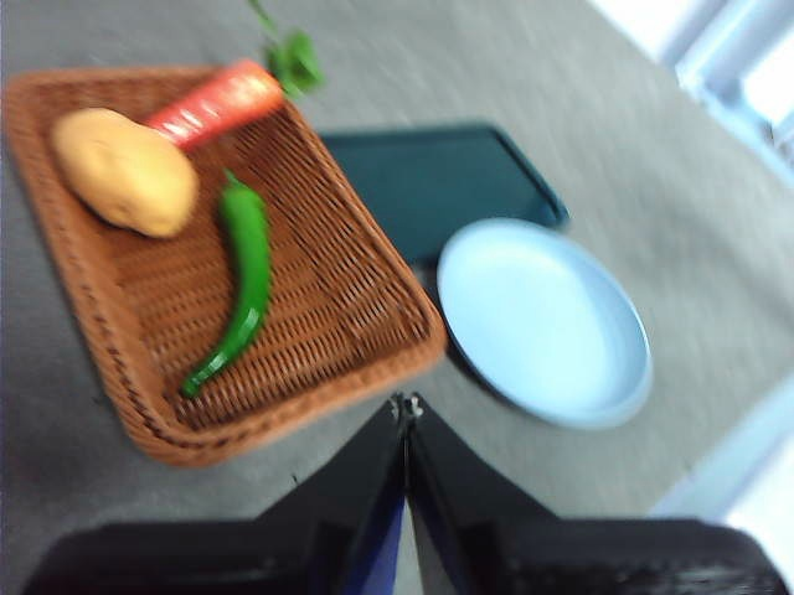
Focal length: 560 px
So is the single yellow-brown fruit at (125, 170) left of the fingers, or right of them? -> Left.
How far ahead of the fingertips is the single yellow-brown fruit at (125, 170), measured along the gripper's pointing direction? -> Approx. 0.238 m.
Am I supposed to move up or down in my camera frame to point at the single yellow-brown fruit at (125, 170)? -> Up.
